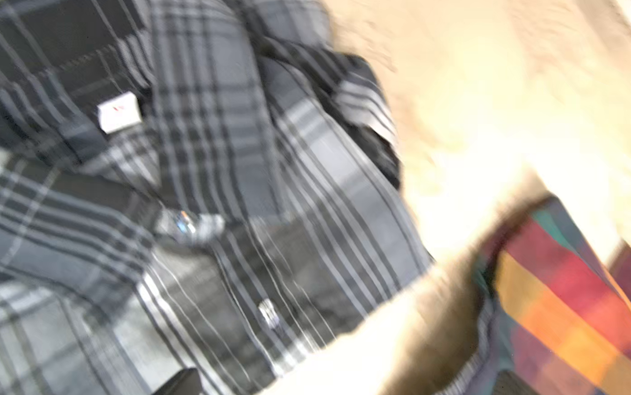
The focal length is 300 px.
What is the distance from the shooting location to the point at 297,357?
17.7 cm

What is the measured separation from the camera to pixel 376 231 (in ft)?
0.551

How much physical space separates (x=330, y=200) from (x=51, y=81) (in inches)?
5.49

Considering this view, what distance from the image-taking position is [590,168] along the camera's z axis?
0.272 metres

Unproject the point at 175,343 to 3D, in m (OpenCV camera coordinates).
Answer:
(-0.070, 0.070, 0.160)

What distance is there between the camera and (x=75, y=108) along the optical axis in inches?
6.21

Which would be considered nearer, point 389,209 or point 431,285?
point 389,209

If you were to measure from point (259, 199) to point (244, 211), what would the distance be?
0.011 meters

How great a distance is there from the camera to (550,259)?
0.226 metres

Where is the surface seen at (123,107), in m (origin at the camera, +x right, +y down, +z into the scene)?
(-0.095, -0.042, 0.165)

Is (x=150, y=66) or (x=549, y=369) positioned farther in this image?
(x=549, y=369)

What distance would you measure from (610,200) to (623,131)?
2.80 inches

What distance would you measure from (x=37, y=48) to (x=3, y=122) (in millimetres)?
35

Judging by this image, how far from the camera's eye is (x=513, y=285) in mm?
219

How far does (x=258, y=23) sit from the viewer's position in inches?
7.64

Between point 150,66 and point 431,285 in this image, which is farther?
point 431,285

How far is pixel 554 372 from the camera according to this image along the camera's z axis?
0.237 metres

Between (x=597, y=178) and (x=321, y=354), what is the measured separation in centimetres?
30.5

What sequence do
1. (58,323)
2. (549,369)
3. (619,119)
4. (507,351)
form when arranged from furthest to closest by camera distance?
(619,119) > (549,369) > (507,351) > (58,323)

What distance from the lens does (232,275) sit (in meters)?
0.171

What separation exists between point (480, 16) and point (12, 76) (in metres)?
0.319

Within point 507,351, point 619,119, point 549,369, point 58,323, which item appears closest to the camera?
point 58,323

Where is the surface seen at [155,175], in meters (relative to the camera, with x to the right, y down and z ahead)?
(-0.080, -0.010, 0.165)
